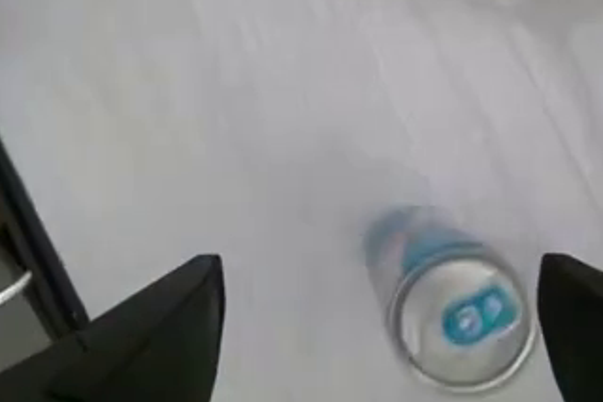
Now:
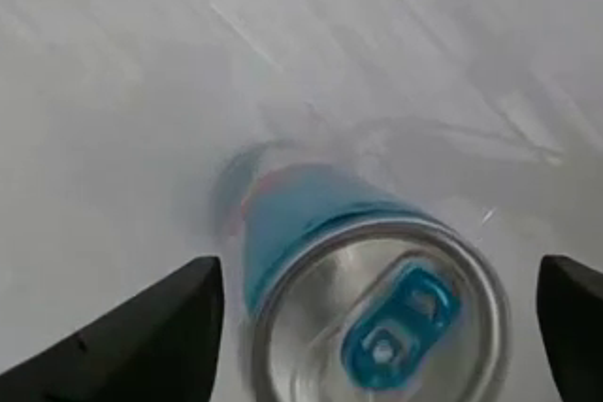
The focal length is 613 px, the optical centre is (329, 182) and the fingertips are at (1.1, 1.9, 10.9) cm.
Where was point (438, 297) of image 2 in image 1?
[504, 304]
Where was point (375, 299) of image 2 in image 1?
[468, 294]
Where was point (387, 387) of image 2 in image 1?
[461, 344]
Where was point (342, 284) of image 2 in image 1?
[453, 281]
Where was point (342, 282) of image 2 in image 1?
[453, 280]
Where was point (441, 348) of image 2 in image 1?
[499, 332]
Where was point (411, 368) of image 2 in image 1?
[478, 338]
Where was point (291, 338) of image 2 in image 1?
[416, 302]
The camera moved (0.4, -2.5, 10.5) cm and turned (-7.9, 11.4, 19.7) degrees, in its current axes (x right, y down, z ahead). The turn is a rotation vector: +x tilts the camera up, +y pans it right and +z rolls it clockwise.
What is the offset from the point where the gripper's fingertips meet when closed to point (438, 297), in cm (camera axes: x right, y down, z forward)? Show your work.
Same point in image 1: (504, 304)
Lens distortion: small
Without the rotation = (504, 304) rotated by (7.9, -11.4, -19.7) degrees = (393, 174)
Parallax in y = 174 − 297 = -123 px
Pixels from centre = 174 − 182 = -8 px
Depth = (focal length × move down − pixels from centre × move ahead) / parallax = (613 × (-2.5) − (-8) × 10.5) / (-123) = (-1532.5 − (-84)) / (-123) = -1448.5 / (-123) = 11.8 cm
Right of the camera = (x − centre x) × depth / focal length = (438 − 329) × 11.8 / 613 = 2.1 cm
Down from the camera = (y − centre y) × depth / focal length = (297 − 182) × 11.8 / 613 = 2.2 cm
From the fingertips = (right, down, depth) − fingertips = (2.1, 2.2, 11.8) − (1.1, 1.9, 10.9) = (1.0, 0.3, 0.9) cm
Between the fingers? maybe
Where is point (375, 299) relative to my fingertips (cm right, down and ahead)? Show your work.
Same point in image 1: (468, 294)
Lens distortion: small
Without the rotation = (468, 294) rotated by (7.9, -11.4, -19.7) degrees = (359, 177)
Parallax in y = 177 − 299 = -122 px
Pixels from centre = 177 − 182 = -5 px
Depth = (focal length × move down − pixels from centre × move ahead) / parallax = (613 × (-2.5) − (-5) × 10.5) / (-122) = (-1532.5 − (-52.5)) / (-122) = -1480 / (-122) = 12.1 cm
Right of the camera = (x − centre x) × depth / focal length = (375 − 329) × 12.1 / 613 = 0.9 cm
Down from the camera = (y − centre y) × depth / focal length = (299 − 182) × 12.1 / 613 = 2.3 cm
From the fingertips = (right, down, depth) − fingertips = (0.9, 2.3, 12.1) − (1.1, 1.9, 10.9) = (-0.2, 0.4, 1.2) cm
Between the fingers? maybe
